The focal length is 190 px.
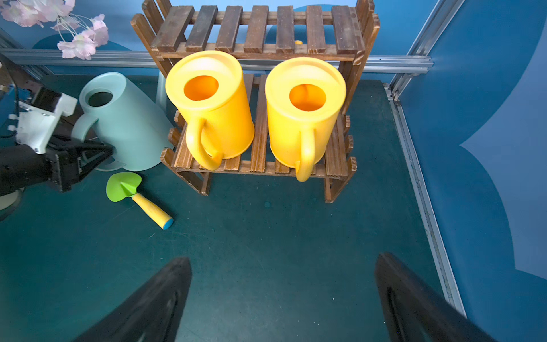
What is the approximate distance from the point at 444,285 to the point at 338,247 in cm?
19.8

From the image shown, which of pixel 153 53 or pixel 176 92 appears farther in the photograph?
pixel 153 53

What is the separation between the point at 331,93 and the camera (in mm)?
215

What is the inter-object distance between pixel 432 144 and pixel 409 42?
25.0 cm

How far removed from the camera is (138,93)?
39.2cm

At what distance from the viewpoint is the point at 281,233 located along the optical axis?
1.346 feet

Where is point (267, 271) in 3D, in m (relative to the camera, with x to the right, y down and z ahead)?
(-0.010, 0.196, 0.380)

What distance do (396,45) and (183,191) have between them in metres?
0.645

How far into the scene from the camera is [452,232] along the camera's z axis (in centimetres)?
40.3

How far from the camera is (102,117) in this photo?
34.9 cm

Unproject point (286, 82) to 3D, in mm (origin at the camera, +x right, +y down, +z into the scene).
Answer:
(16, -90, 226)

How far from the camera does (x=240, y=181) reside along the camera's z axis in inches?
18.38

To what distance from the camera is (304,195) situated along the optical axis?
0.446 meters

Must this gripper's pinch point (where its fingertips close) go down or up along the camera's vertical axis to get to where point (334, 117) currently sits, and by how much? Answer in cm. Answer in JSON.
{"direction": "up", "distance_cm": 10.0}

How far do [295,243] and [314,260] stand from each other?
0.158 feet

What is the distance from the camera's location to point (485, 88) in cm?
35.2

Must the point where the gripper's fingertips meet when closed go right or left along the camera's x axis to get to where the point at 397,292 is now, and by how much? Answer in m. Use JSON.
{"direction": "right", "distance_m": 0.045}

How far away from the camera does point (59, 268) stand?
391mm

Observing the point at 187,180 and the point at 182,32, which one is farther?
the point at 187,180

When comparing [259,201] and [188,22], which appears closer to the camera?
[188,22]

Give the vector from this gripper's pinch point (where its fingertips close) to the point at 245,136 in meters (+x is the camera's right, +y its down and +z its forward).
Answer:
(-0.047, -0.093, 0.202)

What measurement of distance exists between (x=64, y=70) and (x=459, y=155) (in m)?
1.108

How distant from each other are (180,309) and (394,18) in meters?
0.625

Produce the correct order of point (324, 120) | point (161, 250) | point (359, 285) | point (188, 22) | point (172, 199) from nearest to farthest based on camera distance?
point (324, 120), point (188, 22), point (359, 285), point (161, 250), point (172, 199)

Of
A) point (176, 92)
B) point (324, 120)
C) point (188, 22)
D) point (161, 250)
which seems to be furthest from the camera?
point (161, 250)

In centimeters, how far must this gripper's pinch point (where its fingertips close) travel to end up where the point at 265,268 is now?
32.1

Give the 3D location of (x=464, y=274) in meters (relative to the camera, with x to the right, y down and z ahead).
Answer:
(0.374, 0.200, 0.374)
